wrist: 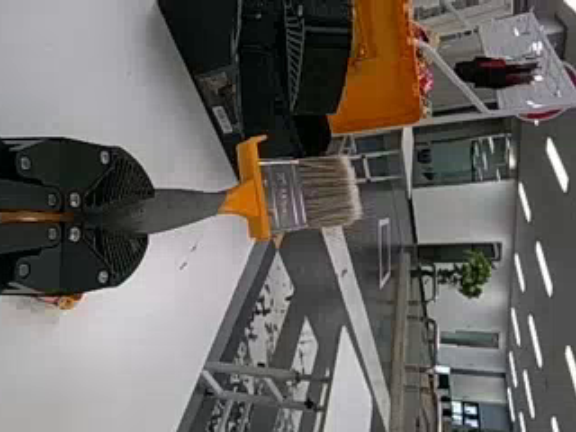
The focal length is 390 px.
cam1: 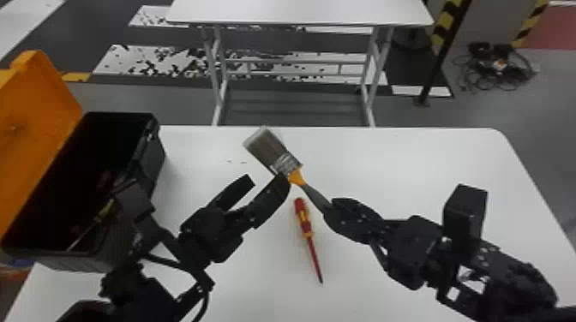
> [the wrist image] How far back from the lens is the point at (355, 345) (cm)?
I'd say 452 centimeters.
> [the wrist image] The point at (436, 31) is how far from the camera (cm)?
Its depth is about 161 centimeters.
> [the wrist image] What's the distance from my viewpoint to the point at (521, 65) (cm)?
It's roughly 118 centimeters from the lens.
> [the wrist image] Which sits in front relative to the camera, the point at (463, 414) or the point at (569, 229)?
It's the point at (569, 229).
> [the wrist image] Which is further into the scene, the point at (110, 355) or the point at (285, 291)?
The point at (285, 291) is the more distant one.
